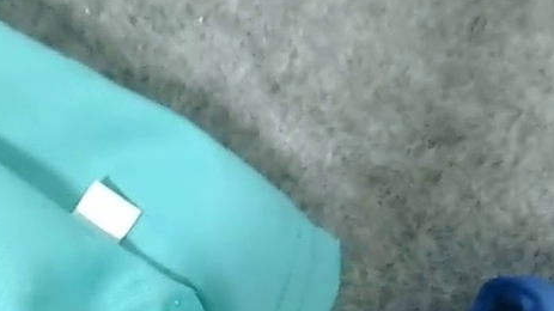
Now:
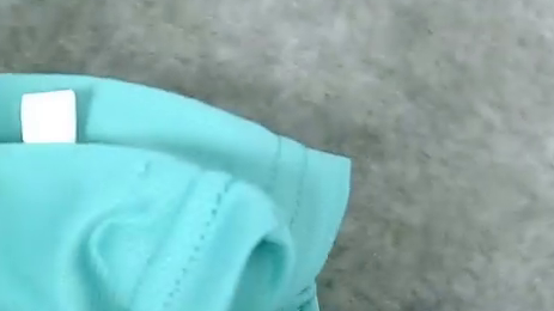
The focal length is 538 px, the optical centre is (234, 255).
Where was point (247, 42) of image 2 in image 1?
out of view
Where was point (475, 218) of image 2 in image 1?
out of view
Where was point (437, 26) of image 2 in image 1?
out of view
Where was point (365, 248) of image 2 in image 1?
[485, 141]
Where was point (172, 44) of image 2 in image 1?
out of view
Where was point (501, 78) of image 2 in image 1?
out of view
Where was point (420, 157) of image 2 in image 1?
out of view
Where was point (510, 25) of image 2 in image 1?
out of view
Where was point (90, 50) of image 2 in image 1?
out of view
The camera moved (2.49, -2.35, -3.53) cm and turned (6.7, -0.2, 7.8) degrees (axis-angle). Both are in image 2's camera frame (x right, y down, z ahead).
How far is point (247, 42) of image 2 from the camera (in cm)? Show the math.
In image 1: out of view, so can't triangulate
Depth ≈ 20.4 cm
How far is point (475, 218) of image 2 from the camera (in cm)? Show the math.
In image 1: out of view, so can't triangulate
Depth ≈ 21.9 cm
